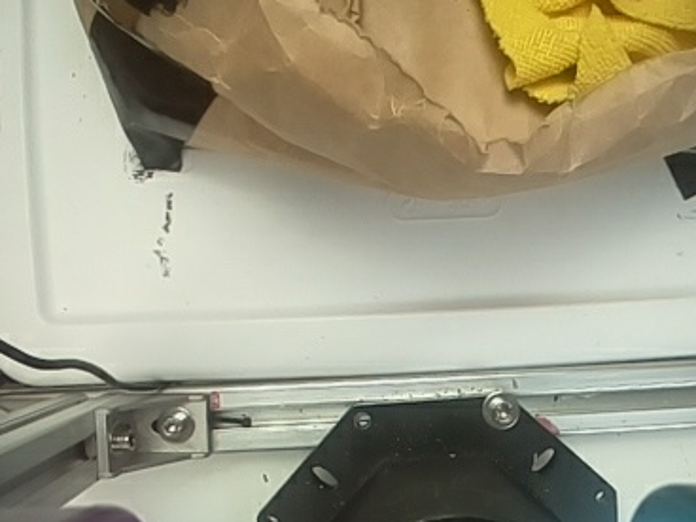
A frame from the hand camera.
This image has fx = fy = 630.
Question: How far is point x=496, y=44 from where the picture was taken?
(1) 544 millimetres
(2) 280 millimetres
Answer: (2)

Question: please estimate depth for point x=409, y=38
(1) 282 millimetres
(2) 460 millimetres
(3) 172 millimetres
Answer: (1)

Question: Is the camera more than 100 millimetres away from point x=63, y=305?
(1) Yes
(2) No
Answer: (1)

Question: Is point x=679, y=269 more than 500 millimetres from where the picture was taken?
(1) Yes
(2) No
Answer: (2)

Question: distance camera point x=390, y=261
(1) 146 millimetres
(2) 260 millimetres
Answer: (2)

Question: Tell me if point x=511, y=29 is beyond 600 millimetres from the camera.
(1) No
(2) Yes
Answer: (1)

